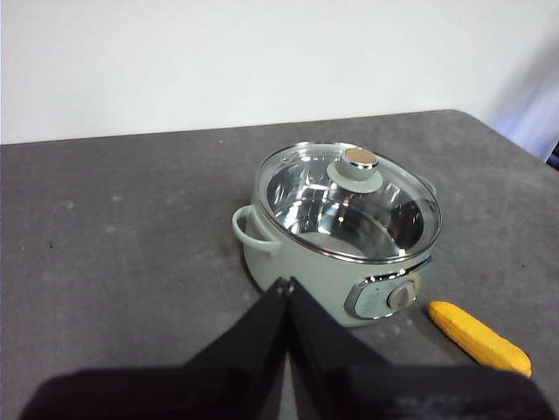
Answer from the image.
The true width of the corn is 1.7 inches.
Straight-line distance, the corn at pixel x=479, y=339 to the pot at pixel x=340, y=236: 9.1 inches.
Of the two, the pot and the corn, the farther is the pot.
